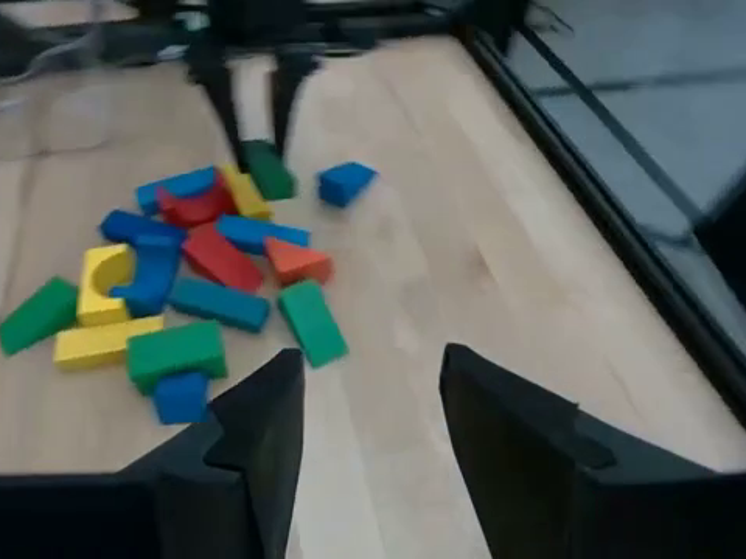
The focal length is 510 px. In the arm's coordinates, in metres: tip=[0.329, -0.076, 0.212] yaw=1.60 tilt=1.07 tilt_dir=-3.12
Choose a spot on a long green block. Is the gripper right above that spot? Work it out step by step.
Long green block: pixel (174, 350)
Where the gripper would land: below the image
Offset right in the image ~ -0.109 m
Offset up in the image ~ 0.120 m
Image right, in the arm's axes = (cos(yaw), sin(yaw)) = (cos(1.60), sin(1.60)) = (-0.029, 1.000)
Image up, in the arm's axes = (-sin(yaw), cos(yaw)) = (-1.000, -0.029)
Move = offset right * image right + offset up * image up = -0.109 * (-0.029, 1.000) + 0.120 * (-1.000, -0.029) = (-0.117, -0.112) m
Goal = tip + move = (0.329, -0.076) + (-0.117, -0.112) = (0.212, -0.188) m
Distance to move = sqrt((-0.117)**2 + (-0.112)**2) = 0.162 m
Lined up (within 0.02 m)? 0.162 >= 0.02, so no
